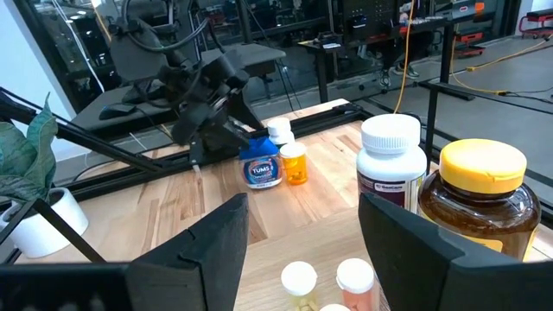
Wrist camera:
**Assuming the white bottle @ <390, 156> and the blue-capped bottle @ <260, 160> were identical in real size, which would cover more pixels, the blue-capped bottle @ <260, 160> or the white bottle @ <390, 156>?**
the white bottle

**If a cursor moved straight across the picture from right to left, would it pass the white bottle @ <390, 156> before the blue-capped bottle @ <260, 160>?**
yes

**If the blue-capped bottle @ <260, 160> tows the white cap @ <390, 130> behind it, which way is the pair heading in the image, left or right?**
left

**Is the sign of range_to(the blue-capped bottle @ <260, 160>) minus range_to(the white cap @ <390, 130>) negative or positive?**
positive

